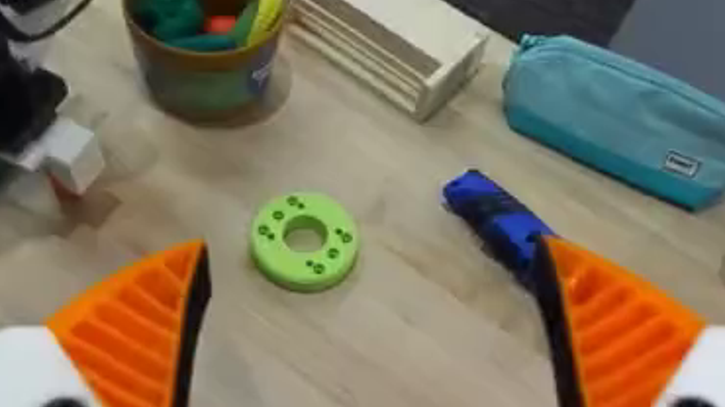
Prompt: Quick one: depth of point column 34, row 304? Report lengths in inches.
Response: 21.5 inches.

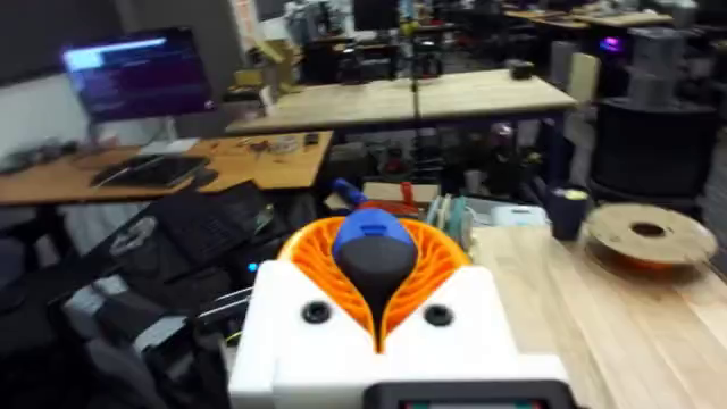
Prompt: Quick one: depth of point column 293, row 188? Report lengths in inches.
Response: 58.9 inches.

